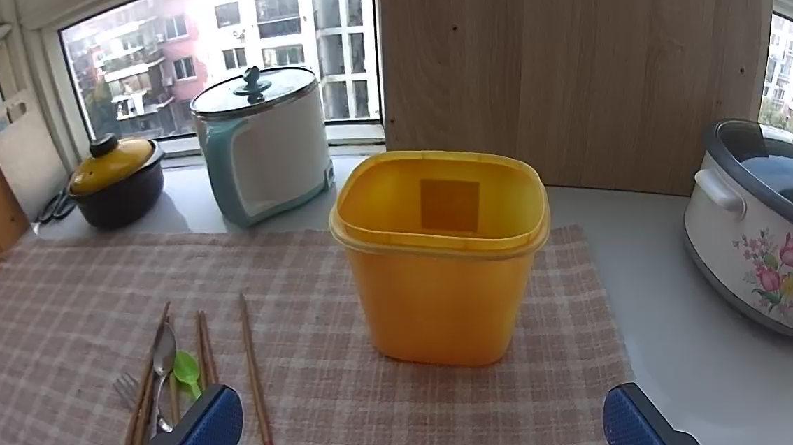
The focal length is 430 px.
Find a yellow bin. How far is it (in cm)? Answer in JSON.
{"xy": [410, 243], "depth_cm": 25.5}
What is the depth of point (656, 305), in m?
0.39
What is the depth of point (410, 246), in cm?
25.5
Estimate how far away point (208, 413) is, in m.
0.09
